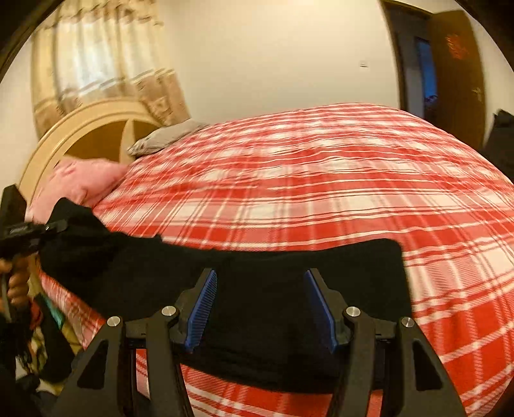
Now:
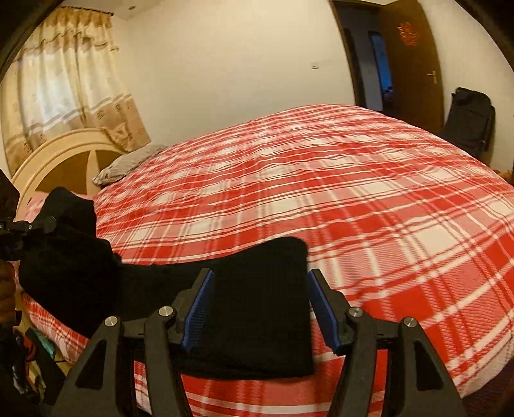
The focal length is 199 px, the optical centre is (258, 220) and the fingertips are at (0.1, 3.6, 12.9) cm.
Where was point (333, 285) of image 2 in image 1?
[426, 294]
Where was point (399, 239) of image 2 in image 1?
[473, 256]
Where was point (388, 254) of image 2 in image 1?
[466, 269]
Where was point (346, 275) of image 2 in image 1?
[435, 285]
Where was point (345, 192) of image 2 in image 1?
[417, 199]
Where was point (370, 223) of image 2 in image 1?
[447, 235]
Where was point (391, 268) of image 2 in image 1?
[470, 282]
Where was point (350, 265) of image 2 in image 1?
[438, 275]
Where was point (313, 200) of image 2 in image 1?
[389, 202]
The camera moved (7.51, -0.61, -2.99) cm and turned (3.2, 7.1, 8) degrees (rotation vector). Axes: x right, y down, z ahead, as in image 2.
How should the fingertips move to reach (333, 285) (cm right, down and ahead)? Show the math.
Same point in image 1: (426, 294)
Lens distortion: too large to triangulate
Estimated depth: about 16.6 cm
Right of the camera: about 6.9 cm
Down from the camera: about 5.9 cm
Offset = (right, down, depth) - fingertips = (6.9, 5.9, 16.6) - (0.1, 3.6, 12.9) = (6.8, 2.3, 3.7) cm
Would closing now pinch that exact spot? no
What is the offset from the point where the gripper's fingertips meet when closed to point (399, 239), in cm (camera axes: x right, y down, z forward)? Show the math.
Same point in image 1: (473, 256)
Lens distortion: too large to triangulate
Estimated depth: about 17.2 cm
Right of the camera: about 15.1 cm
Down from the camera: about 2.0 cm
Offset = (right, down, depth) - fingertips = (15.1, 2.0, 17.2) - (0.1, 3.6, 12.9) = (15.0, -1.6, 4.3) cm
Would closing now pinch that exact spot? no
